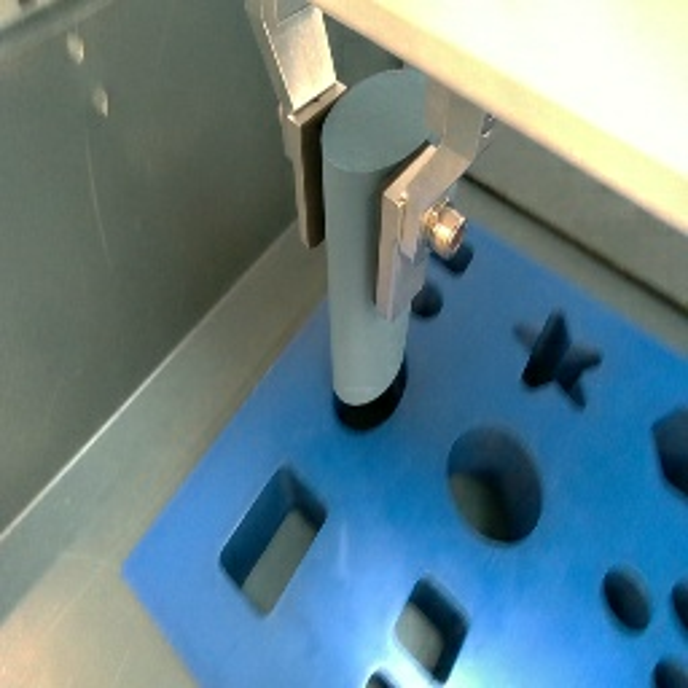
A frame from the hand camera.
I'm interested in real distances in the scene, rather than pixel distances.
(1) Give me the direct distance from the spot at (546, 41) to the spot at (377, 170).
Solution: 5.3 cm.
(2) If I'm looking through this camera, how far away is the spot at (546, 41)?
Solution: 6.4 cm.
(3) From the camera, how far is the spot at (377, 170)?
Solution: 11.2 cm.
(4) What's the range from the camera to the spot at (587, 227)?
Solution: 30.9 cm.
